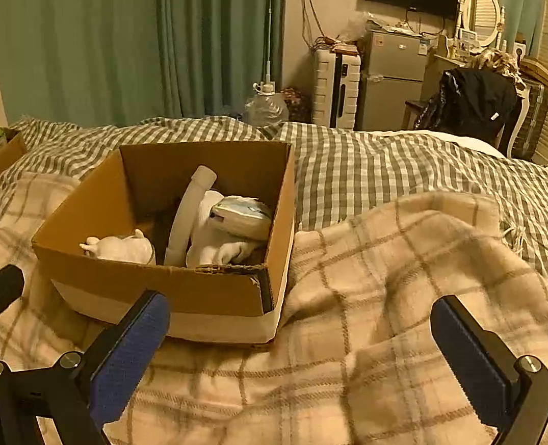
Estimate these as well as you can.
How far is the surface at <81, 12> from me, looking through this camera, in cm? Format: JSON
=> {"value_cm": 97.7}
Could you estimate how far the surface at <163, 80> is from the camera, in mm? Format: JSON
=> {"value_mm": 2109}
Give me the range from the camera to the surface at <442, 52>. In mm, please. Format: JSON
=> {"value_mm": 1795}
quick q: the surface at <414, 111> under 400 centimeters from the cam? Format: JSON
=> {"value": true}
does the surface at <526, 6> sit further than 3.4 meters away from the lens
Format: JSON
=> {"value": false}
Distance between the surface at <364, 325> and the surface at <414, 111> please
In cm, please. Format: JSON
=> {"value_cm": 156.0}
